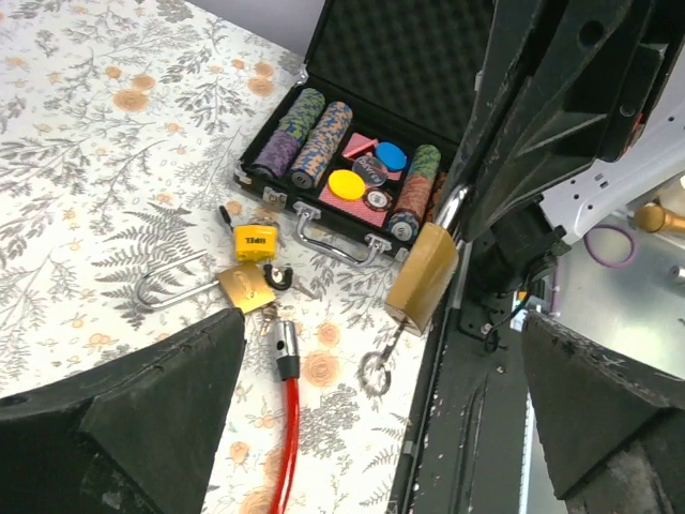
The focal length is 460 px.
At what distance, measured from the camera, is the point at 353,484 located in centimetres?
45.0

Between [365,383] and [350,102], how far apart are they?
0.415 metres

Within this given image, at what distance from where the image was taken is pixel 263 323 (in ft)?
1.692

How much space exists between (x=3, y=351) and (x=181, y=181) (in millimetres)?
255

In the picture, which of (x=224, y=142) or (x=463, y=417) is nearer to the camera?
(x=463, y=417)

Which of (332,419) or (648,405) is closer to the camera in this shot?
(648,405)

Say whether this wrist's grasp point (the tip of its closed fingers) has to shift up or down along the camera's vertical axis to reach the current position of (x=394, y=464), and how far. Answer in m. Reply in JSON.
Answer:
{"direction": "down", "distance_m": 0.194}

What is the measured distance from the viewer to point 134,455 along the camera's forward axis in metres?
0.090

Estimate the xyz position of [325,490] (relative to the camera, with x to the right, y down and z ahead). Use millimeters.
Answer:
(-15, 225, 441)

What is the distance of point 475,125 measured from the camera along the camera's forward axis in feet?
0.532

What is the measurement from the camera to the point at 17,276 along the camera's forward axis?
47.9cm

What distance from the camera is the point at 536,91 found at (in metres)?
0.150

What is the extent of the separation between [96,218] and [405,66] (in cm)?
45.5

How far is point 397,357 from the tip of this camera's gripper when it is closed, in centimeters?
40.2

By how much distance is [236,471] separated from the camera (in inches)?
17.04

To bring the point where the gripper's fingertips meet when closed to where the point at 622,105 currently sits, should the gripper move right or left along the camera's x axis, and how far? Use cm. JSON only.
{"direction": "right", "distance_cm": 9.8}

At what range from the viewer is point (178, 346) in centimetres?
11.1

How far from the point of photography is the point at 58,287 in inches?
19.03

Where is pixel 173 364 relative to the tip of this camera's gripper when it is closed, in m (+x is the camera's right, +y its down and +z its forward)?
(-0.049, 0.004, -0.043)

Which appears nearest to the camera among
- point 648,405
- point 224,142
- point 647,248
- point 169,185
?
point 648,405

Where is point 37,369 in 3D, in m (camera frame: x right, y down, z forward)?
(-0.275, 0.103, 0.440)

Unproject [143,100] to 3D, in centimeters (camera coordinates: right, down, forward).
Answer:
(-26.3, -20.9, 63.9)

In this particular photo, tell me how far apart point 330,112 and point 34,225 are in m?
0.379

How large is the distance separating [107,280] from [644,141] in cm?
57.2

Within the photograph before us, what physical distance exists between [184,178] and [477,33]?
1.463 feet

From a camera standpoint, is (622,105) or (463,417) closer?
(622,105)

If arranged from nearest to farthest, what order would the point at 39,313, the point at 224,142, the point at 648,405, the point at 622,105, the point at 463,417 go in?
the point at 648,405
the point at 622,105
the point at 39,313
the point at 463,417
the point at 224,142
